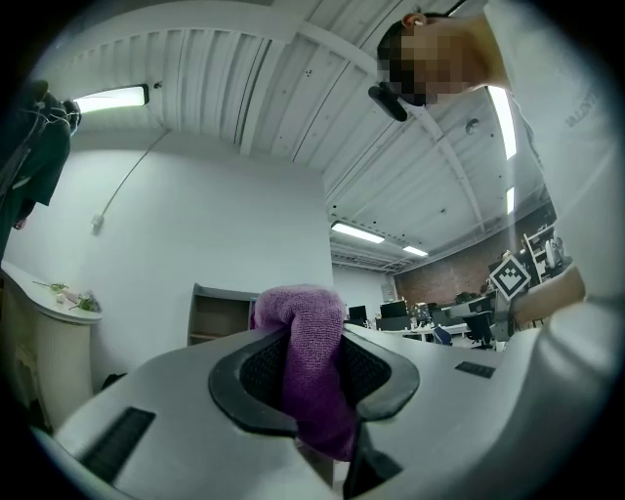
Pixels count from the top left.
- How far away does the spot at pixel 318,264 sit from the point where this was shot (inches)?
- Its depth is about 48.8 in.
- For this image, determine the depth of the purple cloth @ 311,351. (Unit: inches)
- Depth: 3.3 in.
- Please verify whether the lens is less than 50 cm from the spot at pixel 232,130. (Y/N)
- N
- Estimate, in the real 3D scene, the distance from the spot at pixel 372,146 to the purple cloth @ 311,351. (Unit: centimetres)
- Close to 208.6 cm.
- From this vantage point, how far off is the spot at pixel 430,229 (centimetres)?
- Estimated at 309.2 cm.
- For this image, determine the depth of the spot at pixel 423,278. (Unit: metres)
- Depth: 4.462 m.
